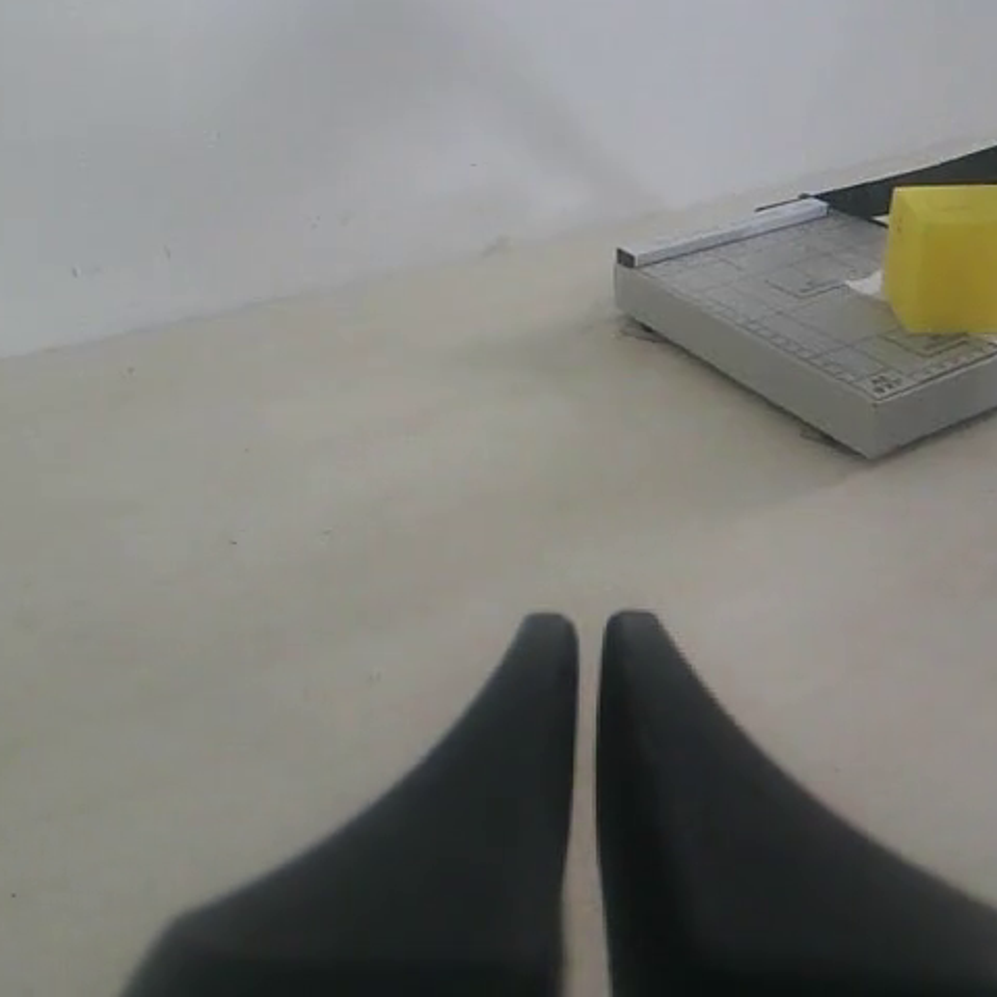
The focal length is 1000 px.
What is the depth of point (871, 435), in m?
0.48
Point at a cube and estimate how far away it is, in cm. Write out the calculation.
Position in the image: (964, 244)
Opposite edges: (964, 185), (964, 331)
Size in pixels = 331 - 185 = 146 px
Real size ≈ 7.9 cm
Depth = focal length * real size / size in pixels = 1000 * 7.9 / 146 = 54.1 cm
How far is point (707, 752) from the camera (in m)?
0.08
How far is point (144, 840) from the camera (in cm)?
32.2
